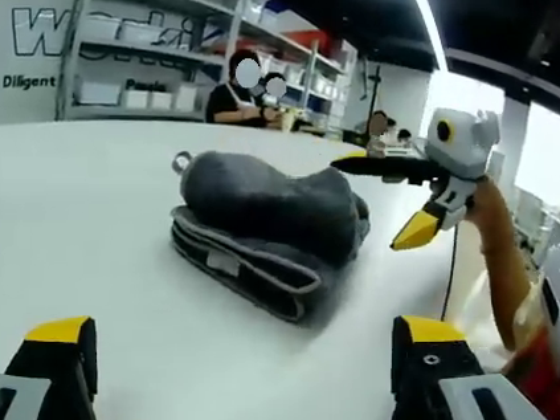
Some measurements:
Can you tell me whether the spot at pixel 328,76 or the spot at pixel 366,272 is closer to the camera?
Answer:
The spot at pixel 366,272
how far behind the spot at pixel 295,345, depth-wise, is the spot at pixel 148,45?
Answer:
172.9 cm
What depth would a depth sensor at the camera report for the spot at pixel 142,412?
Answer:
10.8 cm
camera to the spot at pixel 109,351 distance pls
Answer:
13.6 cm
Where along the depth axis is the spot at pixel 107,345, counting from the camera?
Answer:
13.9 cm
